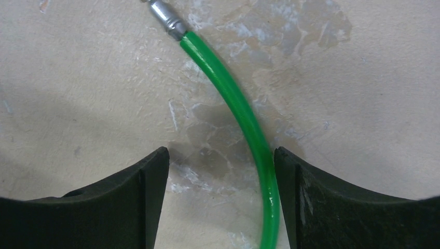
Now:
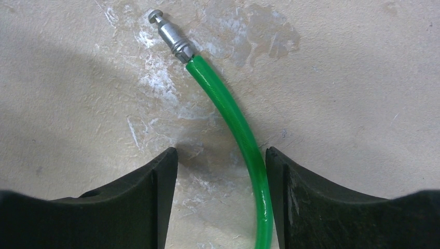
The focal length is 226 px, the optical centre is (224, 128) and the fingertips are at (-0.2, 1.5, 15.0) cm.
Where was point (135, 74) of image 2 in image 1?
[181, 58]
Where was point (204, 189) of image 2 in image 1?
[240, 178]
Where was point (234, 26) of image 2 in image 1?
[285, 12]
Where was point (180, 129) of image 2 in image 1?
[221, 115]
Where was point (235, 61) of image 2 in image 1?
[284, 49]
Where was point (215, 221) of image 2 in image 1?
[248, 211]
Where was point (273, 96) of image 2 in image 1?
[319, 87]
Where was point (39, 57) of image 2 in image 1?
[86, 37]
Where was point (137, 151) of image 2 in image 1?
[176, 136]
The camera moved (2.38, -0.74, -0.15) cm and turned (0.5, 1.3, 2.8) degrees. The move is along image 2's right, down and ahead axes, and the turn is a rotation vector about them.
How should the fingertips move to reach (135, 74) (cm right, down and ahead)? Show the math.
In image 1: (181, 58)
Lens distortion: small
With the camera's turn undone = (181, 58) rotated by (-0.5, -1.3, -2.8) degrees = (172, 62)
Parallax in x = 172 - 135 = 37 px
Pixels from centre = 172 - 224 = -52 px
Depth = (focal length * move right - pixels from centre * move ahead) / parallax = (226 * 2.38 - (-52) * (-0.15)) / 37 = (537.88 - 7.8) / 37 = 530.08 / 37 = 14.3 cm
Right of the camera = (x - centre x) * depth / focal length = (135 - 224) * 14.3 / 226 = -5.6 cm
Down from the camera = (y - centre y) * depth / focal length = (74 - 128) * 14.3 / 226 = -3.4 cm
Offset = (right, down, depth) - fingertips = (-5.6, -3.4, 14.3) - (-0.2, 1.5, 15.0) = (-5.4, -4.9, -0.7) cm
Between the fingers? no
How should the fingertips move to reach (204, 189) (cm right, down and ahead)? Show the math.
In image 1: (240, 178)
Lens distortion: small
With the camera's turn undone = (240, 178) rotated by (-0.5, -1.3, -2.8) degrees = (237, 179)
Parallax in x = 237 - 204 = 33 px
Pixels from centre = 237 - 224 = 13 px
Depth = (focal length * move right - pixels from centre * move ahead) / parallax = (226 * 2.38 - 13 * (-0.15)) / 33 = (537.88 - (-1.95)) / 33 = 539.83 / 33 = 16.4 cm
Right of the camera = (x - centre x) * depth / focal length = (204 - 224) * 16.4 / 226 = -1.5 cm
Down from the camera = (y - centre y) * depth / focal length = (189 - 128) * 16.4 / 226 = 4.4 cm
Offset = (right, down, depth) - fingertips = (-1.5, 4.4, 16.4) - (-0.2, 1.5, 15.0) = (-1.3, 2.9, 1.4) cm
Between the fingers? no
